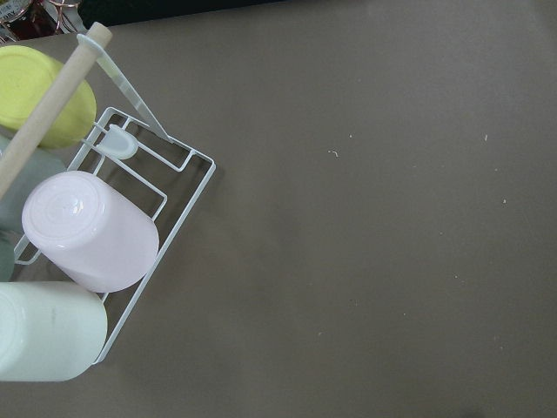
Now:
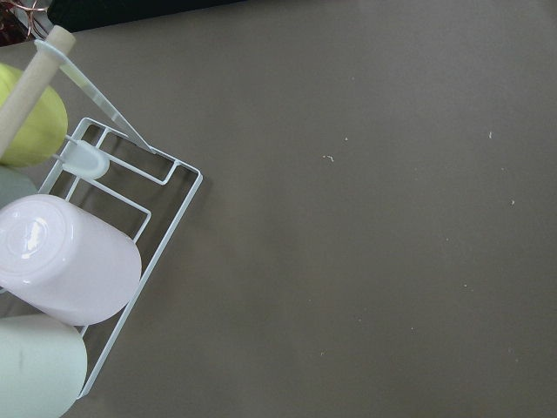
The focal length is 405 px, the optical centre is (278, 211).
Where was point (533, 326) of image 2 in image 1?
[518, 317]
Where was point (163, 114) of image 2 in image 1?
[181, 106]
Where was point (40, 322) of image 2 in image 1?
[68, 287]
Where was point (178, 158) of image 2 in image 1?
[194, 147]
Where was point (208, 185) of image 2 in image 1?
[221, 174]
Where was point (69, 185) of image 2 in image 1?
[93, 167]
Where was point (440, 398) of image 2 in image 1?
[428, 379]
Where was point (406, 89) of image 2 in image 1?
[409, 92]
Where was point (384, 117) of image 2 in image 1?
[387, 117]
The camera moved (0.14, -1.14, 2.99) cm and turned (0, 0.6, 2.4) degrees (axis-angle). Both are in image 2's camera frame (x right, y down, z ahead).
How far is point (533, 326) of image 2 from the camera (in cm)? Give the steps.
Same point in image 1: (518, 317)
Lens distortion: small
Corrected for the turn = (518, 317) rotated by (0, -0.6, -2.4) degrees = (516, 306)
Parallax in y = 306 - 326 = -20 px
Pixels from centre = 306 - 211 = 95 px
Depth = (focal length * move down - pixels from centre * move ahead) / parallax = (405 * (-1.14) - 95 * 2.99) / (-20) = (-461.7 - 284.05) / (-20) = -745.75 / (-20) = 37.3 cm
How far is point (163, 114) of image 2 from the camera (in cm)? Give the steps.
Same point in image 1: (181, 106)
Lens distortion: small
Corrected for the turn = (181, 106) rotated by (0, -0.6, -2.4) degrees = (172, 110)
Parallax in x = 172 - 163 = 9 px, too small to triangulate
Depth: about 41.1 cm
